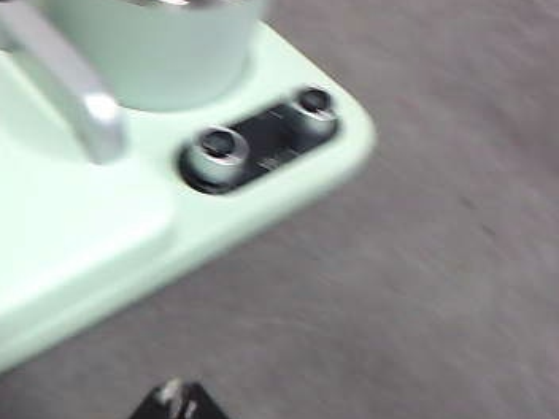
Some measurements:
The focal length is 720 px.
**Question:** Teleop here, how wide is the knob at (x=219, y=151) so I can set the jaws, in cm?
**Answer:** 3.5 centimeters wide.

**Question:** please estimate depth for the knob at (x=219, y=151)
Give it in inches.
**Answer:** About 17.4 inches from the camera.

